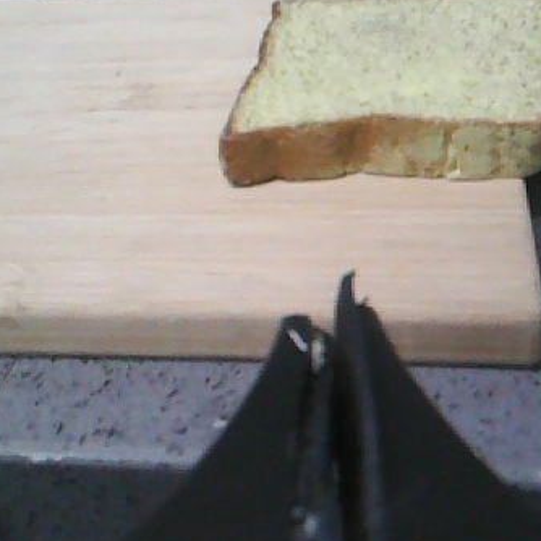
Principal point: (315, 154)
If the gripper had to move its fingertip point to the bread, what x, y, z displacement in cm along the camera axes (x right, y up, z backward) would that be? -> 4.4, 5.5, -14.9
